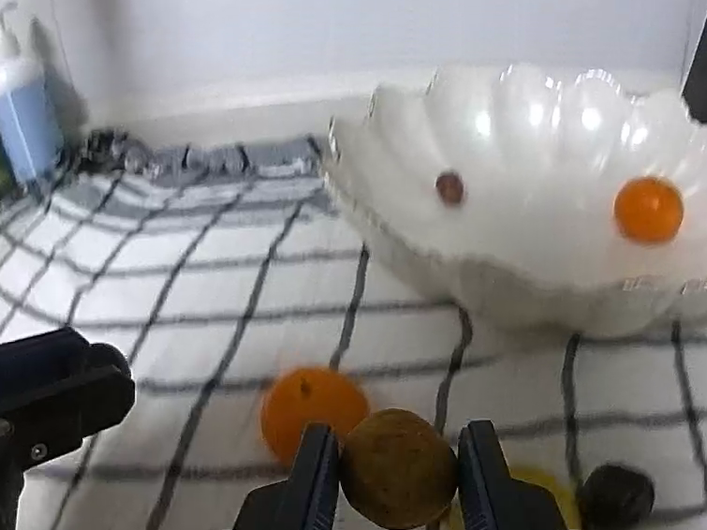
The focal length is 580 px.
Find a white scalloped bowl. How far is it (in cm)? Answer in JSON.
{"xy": [532, 248], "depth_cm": 34.6}
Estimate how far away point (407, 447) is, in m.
0.114
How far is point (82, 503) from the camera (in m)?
0.220
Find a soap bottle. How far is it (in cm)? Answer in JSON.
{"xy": [17, 79], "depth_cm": 40.7}
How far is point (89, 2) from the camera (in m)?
0.429
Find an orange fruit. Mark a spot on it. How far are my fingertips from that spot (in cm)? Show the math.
Where the fingertips would meet: pixel (403, 441), depth ≈ 12.9 cm
Orange fruit: pixel (303, 396), depth ≈ 22.5 cm
Forward = object depth - fingertip depth = 22.5 - 12.9 = 9.6 cm
Right of the fingertips ≈ -3.9 cm
Down from the fingertips ≈ 0.9 cm
Distance = sqrt(forward^2 + right^2 + down^2) = sqrt(9.6^2 + (-3.9)^2 + 0.9^2) = 10.4 cm
